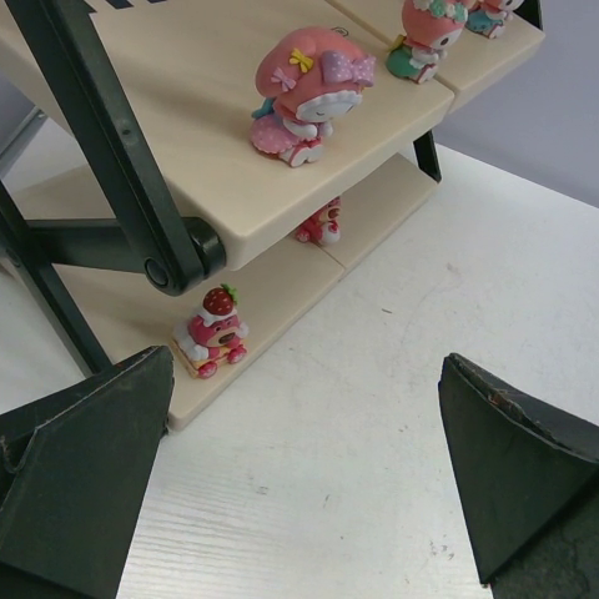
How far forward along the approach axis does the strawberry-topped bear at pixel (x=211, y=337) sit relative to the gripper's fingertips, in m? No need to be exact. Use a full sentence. Only counting the approach direction, the strawberry-topped bear at pixel (x=211, y=337) is forward of the fingertip plane by 0.12 m.
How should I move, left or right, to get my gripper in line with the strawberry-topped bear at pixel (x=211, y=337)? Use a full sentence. To center on the strawberry-topped bear at pixel (x=211, y=337), the arm must translate left.
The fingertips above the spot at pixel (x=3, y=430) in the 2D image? Yes.
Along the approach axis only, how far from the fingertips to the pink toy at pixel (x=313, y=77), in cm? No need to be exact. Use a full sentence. In the gripper's forward direction, the gap from the tips to the pink toy at pixel (x=313, y=77) measures 9 cm.
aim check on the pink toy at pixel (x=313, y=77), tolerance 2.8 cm No
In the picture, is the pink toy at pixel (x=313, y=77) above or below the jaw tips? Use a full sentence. In the picture, the pink toy at pixel (x=313, y=77) is above the jaw tips.
